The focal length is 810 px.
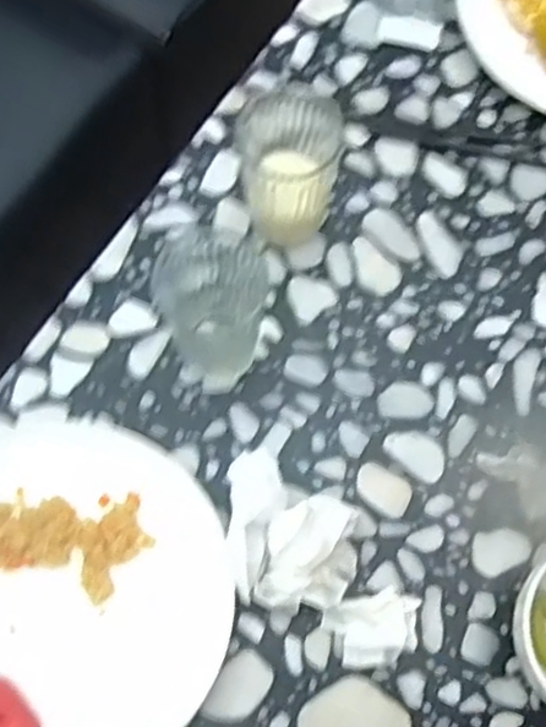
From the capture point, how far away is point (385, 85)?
67.6 centimetres

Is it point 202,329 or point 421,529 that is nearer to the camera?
point 421,529

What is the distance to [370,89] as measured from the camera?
0.667 metres

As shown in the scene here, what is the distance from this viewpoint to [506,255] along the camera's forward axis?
0.612 m

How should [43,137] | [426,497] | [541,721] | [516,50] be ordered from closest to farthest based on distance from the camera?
[541,721] < [426,497] < [516,50] < [43,137]

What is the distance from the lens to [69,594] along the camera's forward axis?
0.506 metres

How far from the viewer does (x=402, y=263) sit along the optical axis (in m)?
0.612

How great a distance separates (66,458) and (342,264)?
0.790ft

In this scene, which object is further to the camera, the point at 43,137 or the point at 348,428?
the point at 43,137

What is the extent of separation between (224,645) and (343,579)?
0.279 feet

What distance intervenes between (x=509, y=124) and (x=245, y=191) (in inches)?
8.55

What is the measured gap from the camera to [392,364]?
58.0 centimetres

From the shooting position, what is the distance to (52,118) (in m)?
0.963

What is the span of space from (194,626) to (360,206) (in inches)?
13.02

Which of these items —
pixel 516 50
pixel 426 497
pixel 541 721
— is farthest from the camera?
pixel 516 50

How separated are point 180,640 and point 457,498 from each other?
0.208 metres

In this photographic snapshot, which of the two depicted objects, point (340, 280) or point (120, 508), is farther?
point (340, 280)

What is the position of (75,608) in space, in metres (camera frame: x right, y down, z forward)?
(-0.125, 0.156, 0.502)

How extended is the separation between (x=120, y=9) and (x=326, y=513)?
711 millimetres

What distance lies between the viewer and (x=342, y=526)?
0.500 meters

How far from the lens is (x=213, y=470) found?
1.778ft

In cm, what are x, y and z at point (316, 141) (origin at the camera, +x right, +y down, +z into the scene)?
(3.4, -16.6, 64.6)

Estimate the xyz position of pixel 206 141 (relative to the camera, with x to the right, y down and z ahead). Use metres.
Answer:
(-0.050, -0.166, 0.650)
